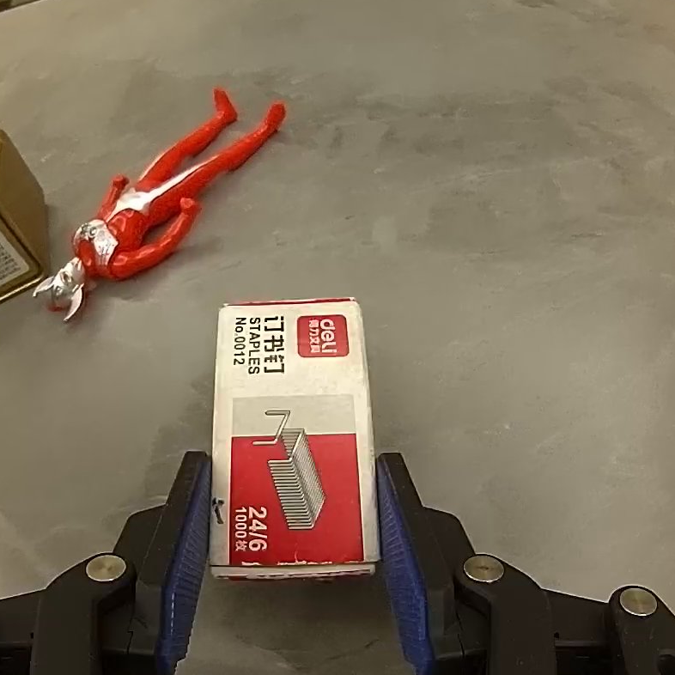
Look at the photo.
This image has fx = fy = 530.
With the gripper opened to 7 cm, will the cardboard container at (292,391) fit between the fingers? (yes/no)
Yes.
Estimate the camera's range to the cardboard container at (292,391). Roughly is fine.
It's 12 cm away.
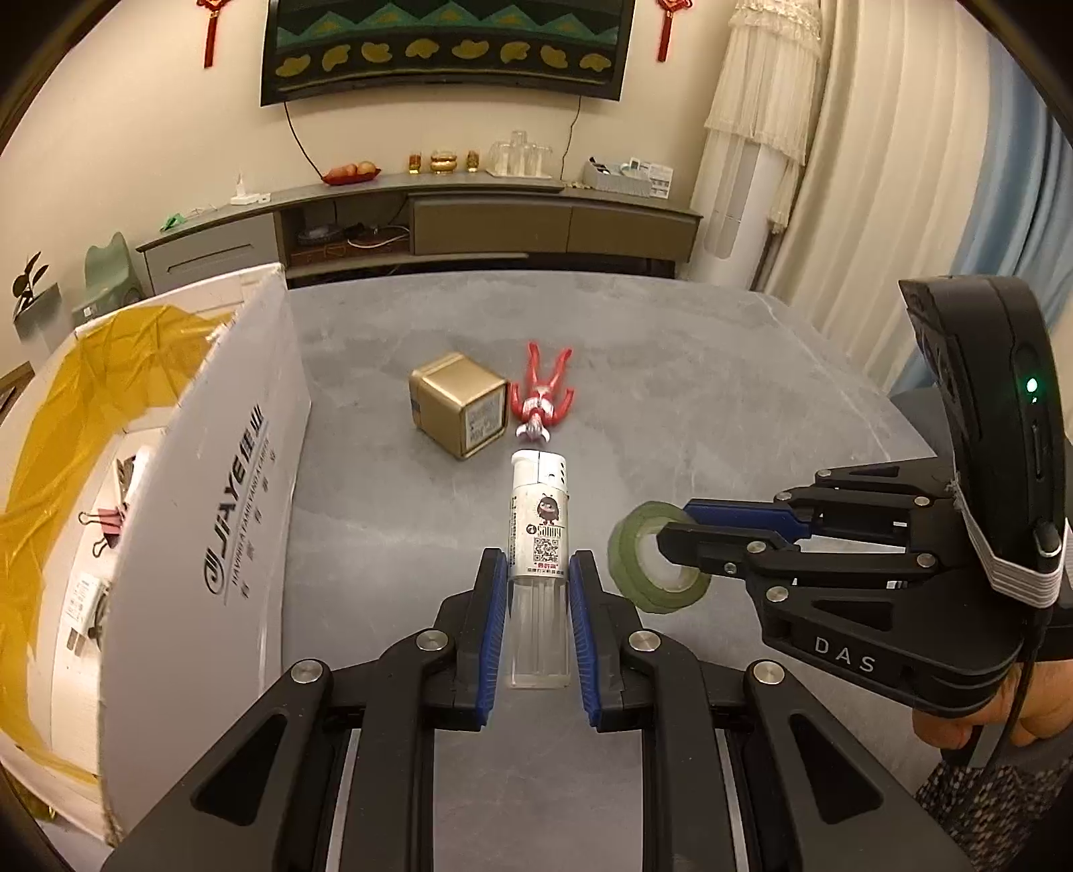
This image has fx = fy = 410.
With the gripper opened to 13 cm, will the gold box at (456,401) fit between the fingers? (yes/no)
Yes.
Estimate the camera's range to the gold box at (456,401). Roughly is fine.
It's 24 cm away.
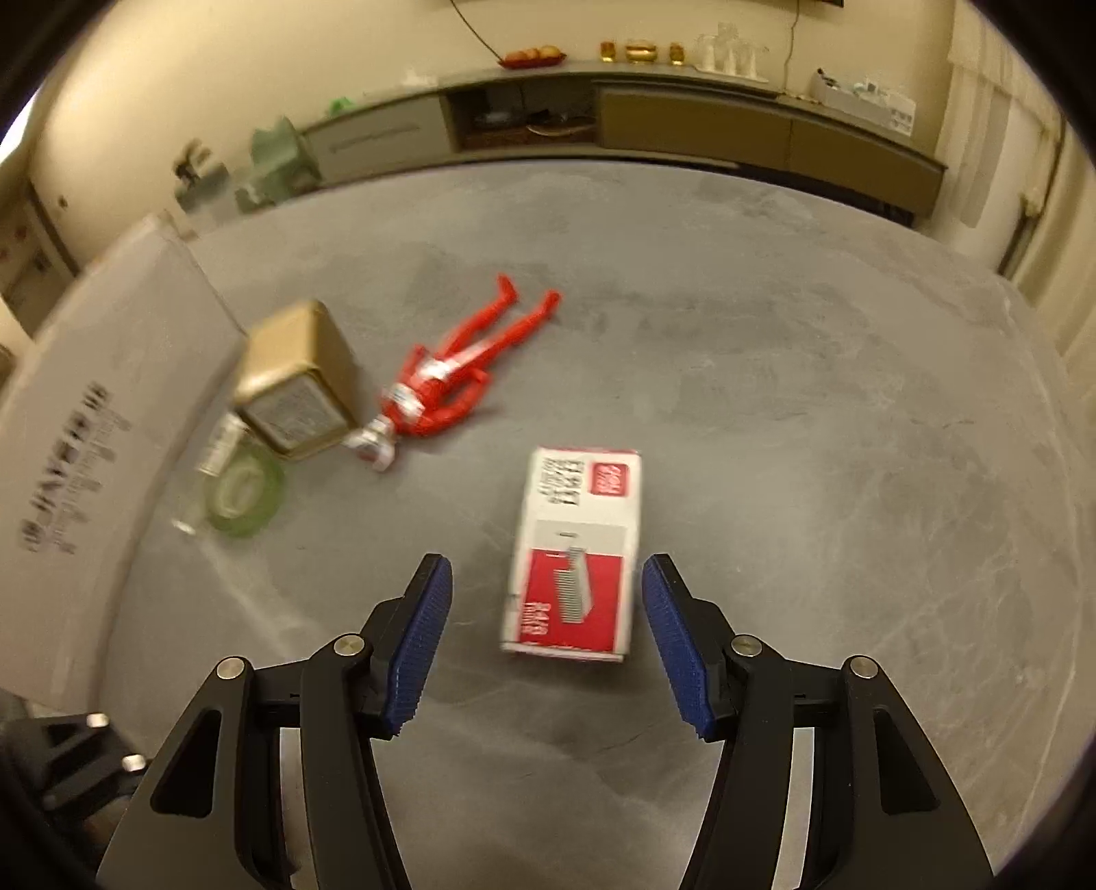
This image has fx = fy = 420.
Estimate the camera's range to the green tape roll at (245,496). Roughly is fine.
It's 17 cm away.
